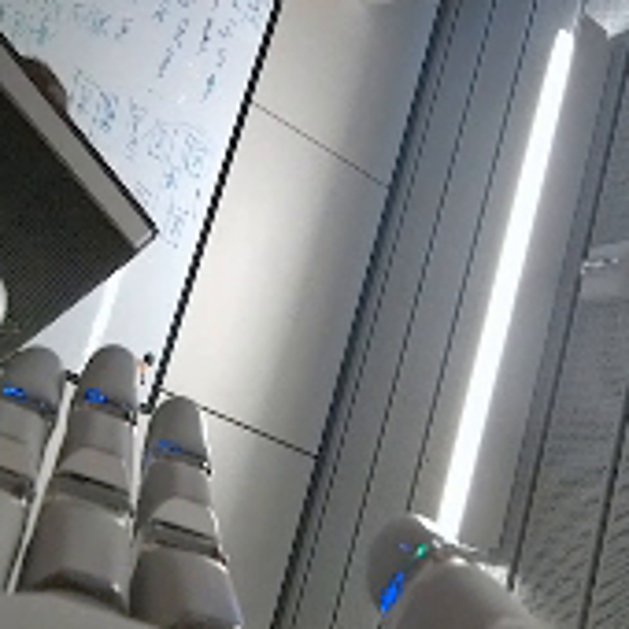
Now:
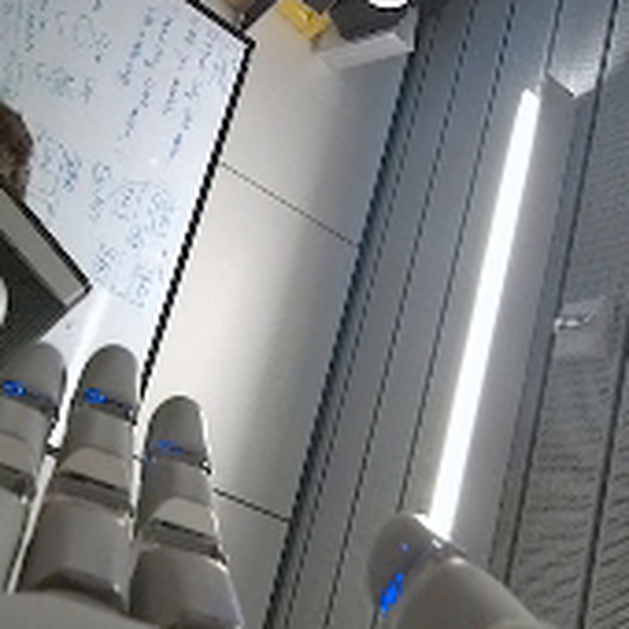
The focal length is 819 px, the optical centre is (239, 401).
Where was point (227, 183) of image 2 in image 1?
[260, 122]
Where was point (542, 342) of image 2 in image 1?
[568, 287]
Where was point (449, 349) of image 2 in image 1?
[477, 290]
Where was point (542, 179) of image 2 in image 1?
[574, 121]
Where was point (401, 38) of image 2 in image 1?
out of view
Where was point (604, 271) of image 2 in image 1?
out of view
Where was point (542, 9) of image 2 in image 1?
out of view
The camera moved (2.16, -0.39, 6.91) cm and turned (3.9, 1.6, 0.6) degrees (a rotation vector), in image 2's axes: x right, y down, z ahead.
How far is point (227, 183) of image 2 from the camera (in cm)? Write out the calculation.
In image 1: (260, 122)
Lens distortion: small, but non-square pixels can throw off triangulation
Depth ≈ 254.8 cm
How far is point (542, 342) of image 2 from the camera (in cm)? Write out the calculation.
In image 1: (568, 287)
Lens distortion: small, but non-square pixels can throw off triangulation
Depth ≈ 188.3 cm
